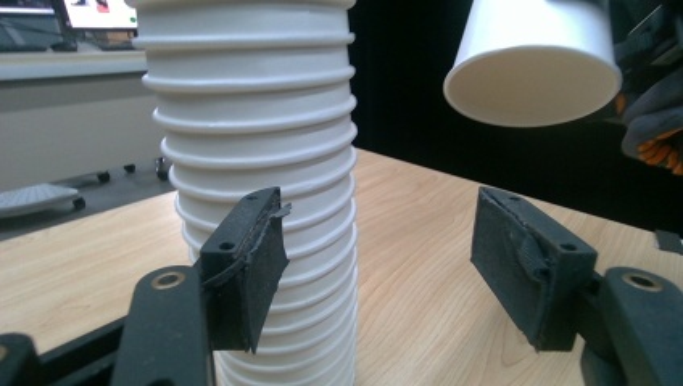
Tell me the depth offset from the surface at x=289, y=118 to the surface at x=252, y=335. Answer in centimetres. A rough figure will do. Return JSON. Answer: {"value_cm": -5}
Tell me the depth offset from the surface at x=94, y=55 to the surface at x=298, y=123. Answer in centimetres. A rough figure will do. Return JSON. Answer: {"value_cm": -108}
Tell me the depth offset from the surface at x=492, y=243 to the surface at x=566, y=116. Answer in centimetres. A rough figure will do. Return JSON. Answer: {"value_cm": 11}
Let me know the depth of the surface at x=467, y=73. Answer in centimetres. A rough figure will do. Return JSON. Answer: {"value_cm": 19}
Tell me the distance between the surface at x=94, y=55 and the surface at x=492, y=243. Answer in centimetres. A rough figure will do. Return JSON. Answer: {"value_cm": 152}
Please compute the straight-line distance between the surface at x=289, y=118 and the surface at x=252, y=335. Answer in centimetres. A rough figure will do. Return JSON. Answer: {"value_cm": 8}
